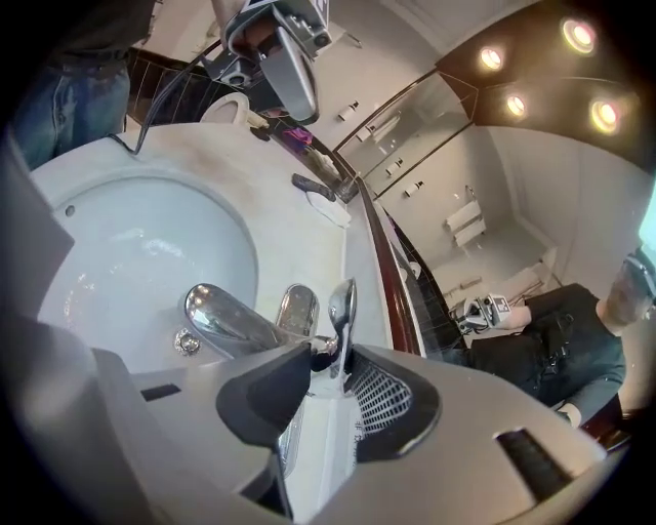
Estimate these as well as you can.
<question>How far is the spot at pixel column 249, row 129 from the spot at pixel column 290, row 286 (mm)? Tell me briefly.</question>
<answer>Around 702 millimeters, point to point.</answer>
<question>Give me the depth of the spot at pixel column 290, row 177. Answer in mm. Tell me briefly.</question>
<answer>Estimated at 481 millimeters.</answer>
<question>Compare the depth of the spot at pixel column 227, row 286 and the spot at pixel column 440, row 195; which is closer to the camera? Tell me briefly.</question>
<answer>The spot at pixel column 227, row 286, I think.</answer>
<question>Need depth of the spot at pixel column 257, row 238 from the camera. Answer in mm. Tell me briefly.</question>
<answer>252 millimeters.</answer>
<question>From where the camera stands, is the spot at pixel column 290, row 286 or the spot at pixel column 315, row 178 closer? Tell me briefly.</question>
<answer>The spot at pixel column 290, row 286 is in front.</answer>
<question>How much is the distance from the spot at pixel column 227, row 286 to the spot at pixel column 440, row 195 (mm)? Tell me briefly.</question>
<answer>Roughly 1604 millimeters.</answer>
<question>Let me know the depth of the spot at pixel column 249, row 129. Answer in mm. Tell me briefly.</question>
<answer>Around 480 millimeters.</answer>
